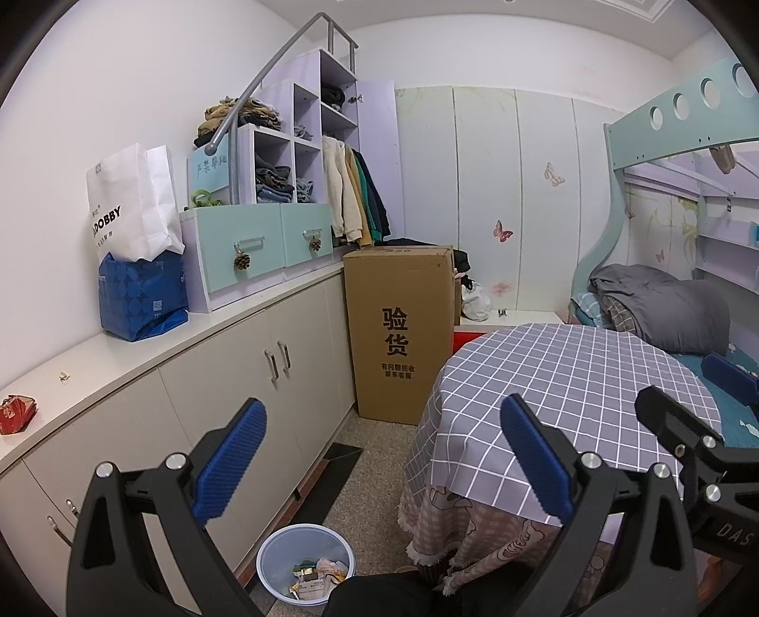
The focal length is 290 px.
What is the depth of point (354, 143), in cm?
157.2
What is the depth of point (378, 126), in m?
1.513
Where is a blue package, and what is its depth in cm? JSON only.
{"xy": [142, 294], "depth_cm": 51.8}
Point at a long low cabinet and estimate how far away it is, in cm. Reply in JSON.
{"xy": [199, 379], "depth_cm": 55.1}
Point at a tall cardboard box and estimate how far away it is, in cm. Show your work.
Pixel: (403, 332)
Endpoints: (349, 337), (452, 333)
Span in the image = √((452 − 349)² + (337 − 333)²) = 103 px
Real span ≈ 44.9 cm
Depth = focal length × real span ÷ span in the image = 290 × 44.9 ÷ 103 = 126.4 cm
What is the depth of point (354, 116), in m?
1.509
